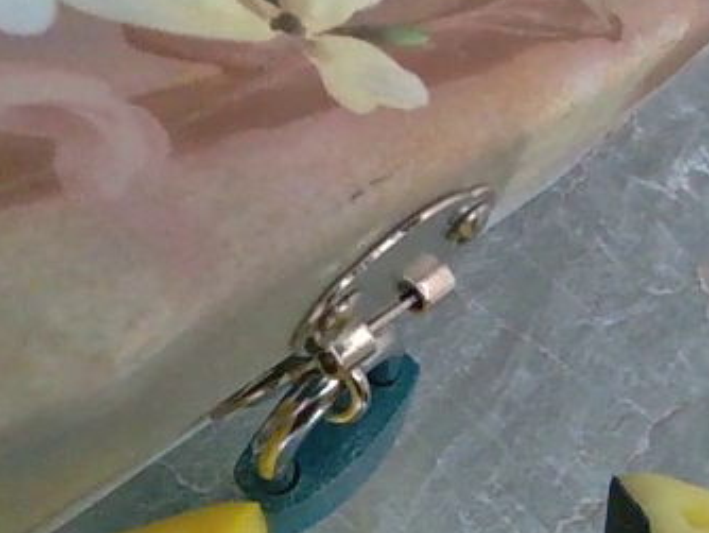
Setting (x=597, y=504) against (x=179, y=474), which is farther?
(x=597, y=504)

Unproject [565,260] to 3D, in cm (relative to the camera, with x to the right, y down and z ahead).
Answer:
(4.7, -0.1, 18.2)

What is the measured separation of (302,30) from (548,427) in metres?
0.11

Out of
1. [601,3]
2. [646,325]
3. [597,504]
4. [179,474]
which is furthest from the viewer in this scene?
[646,325]

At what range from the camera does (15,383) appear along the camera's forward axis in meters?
0.05

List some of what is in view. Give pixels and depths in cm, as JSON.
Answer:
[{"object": "blue padlock", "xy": [327, 451], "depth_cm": 10.5}, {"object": "pink floral box", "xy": [141, 22], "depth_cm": 6.2}]

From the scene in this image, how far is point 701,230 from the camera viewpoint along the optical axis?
20.6 centimetres

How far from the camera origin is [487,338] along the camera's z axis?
0.538 feet

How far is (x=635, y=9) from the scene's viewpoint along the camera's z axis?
0.275ft

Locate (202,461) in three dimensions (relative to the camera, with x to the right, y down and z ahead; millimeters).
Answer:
(-23, 30, 132)

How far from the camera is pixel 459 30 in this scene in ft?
0.24

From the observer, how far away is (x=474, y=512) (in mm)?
146

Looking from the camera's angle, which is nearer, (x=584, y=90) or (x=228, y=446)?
(x=584, y=90)

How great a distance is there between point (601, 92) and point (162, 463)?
0.281 feet

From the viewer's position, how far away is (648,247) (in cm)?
19.5

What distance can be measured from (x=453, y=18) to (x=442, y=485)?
94mm

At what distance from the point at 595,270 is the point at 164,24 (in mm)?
140

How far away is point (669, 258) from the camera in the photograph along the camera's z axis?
19.6 centimetres
